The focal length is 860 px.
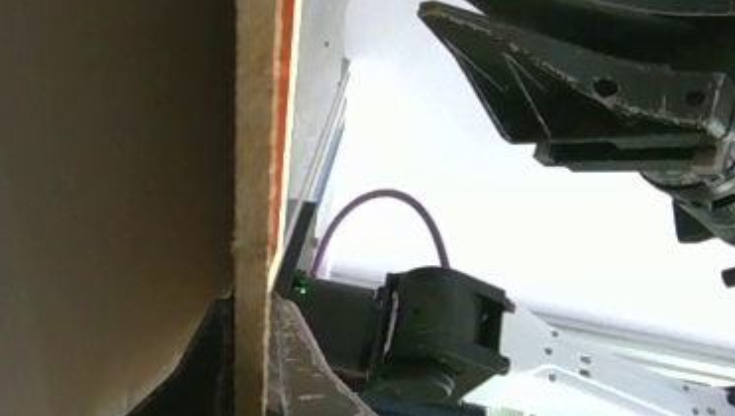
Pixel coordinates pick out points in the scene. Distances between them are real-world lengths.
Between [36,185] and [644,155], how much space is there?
27.0cm

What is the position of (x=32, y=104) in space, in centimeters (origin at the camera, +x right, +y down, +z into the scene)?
(-6.9, -2.2, 17.0)

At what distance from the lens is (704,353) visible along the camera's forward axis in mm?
985

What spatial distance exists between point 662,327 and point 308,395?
95.1 centimetres

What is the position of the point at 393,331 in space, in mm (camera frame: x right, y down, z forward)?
(15, 84, 587)

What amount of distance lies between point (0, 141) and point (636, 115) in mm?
264

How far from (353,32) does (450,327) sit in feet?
1.118

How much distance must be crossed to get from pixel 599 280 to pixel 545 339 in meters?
0.366

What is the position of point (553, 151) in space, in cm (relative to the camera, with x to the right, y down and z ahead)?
(8.2, -2.5, 39.8)

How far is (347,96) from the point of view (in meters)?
0.850

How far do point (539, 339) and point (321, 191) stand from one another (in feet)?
0.862

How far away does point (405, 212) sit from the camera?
0.934 meters

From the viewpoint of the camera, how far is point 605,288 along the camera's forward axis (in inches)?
37.85

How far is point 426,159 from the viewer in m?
0.887

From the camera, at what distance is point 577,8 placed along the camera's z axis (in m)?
0.367

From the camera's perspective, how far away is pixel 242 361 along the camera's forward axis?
9.6 cm

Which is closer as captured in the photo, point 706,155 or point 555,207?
point 706,155

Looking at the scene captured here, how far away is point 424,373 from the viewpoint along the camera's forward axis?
0.577 meters

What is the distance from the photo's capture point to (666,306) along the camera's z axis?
3.169 feet

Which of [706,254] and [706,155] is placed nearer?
[706,155]
